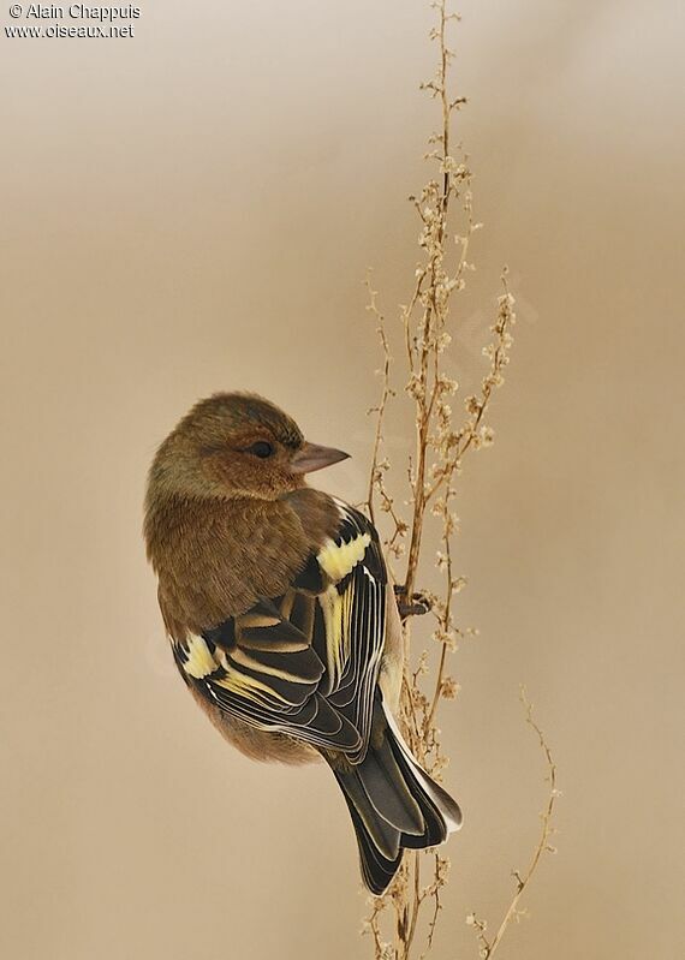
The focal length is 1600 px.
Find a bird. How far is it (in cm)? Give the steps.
Pixel: (287, 615)
Edges: (190, 410), (399, 864)
Size in pixels = sqrt((399 - 190)^2 + (864 - 410)^2) = 500 px
Actual size ≈ 12.8 cm
Depth = focal length * actual size / size in pixels = 1600 * 12.8 / 500 = 41.0 cm
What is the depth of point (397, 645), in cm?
41.6
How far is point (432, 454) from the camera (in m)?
0.440
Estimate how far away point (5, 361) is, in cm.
44.4
